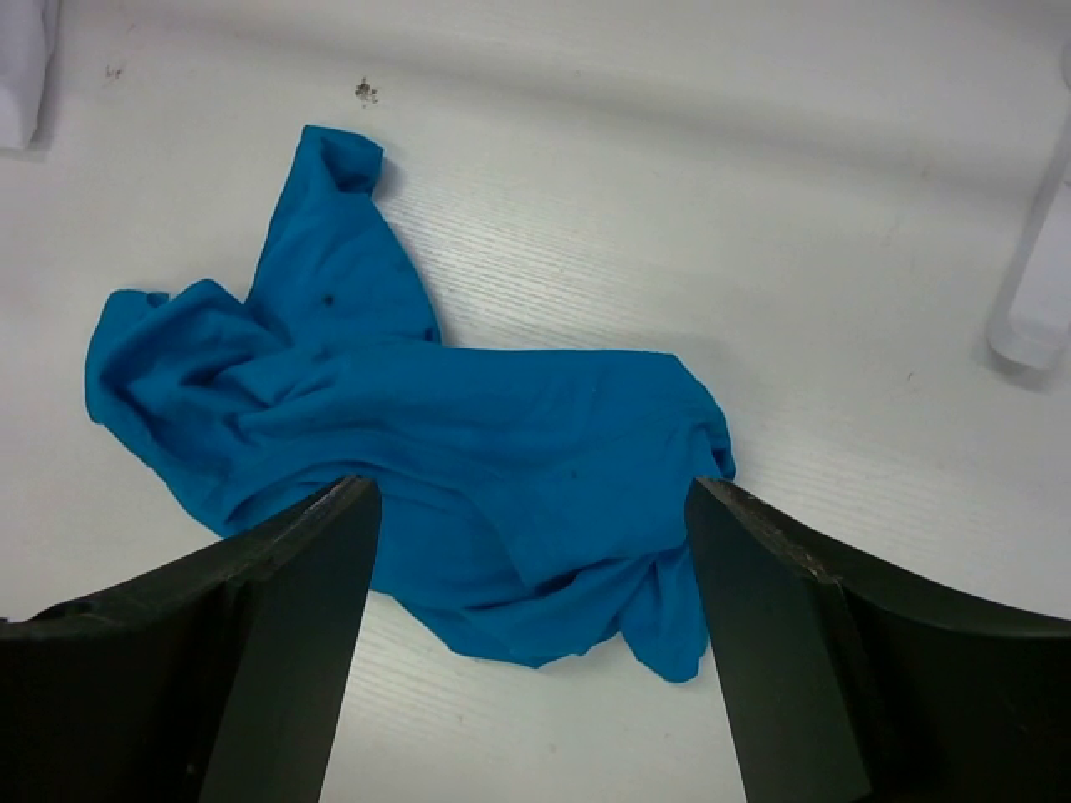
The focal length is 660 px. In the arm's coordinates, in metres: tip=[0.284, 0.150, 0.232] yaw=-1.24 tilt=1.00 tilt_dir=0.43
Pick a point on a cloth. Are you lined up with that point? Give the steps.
Cloth: at (532, 472)
Going straight down, the gripper lands at: (590, 489)
Error right in the image ≈ -0.029 m
Error up in the image ≈ 0.009 m
Image right, in the arm's axes = (cos(yaw), sin(yaw)) = (cos(-1.24), sin(-1.24)) = (0.325, -0.946)
Image up, in the arm's axes = (-sin(yaw), cos(yaw)) = (0.946, 0.325)
Move = error right · image right + error up · image up = -0.029 · (0.325, -0.946) + 0.009 · (0.946, 0.325) = (-0.001, 0.030) m
New position = tip + move = (0.284, 0.150) + (-0.001, 0.030) = (0.283, 0.180) m
Length of the move = √((-0.001)² + 0.030²) = 0.030 m
Lined up (within 0.02 m)? 0.030 ≥ 0.02, so no
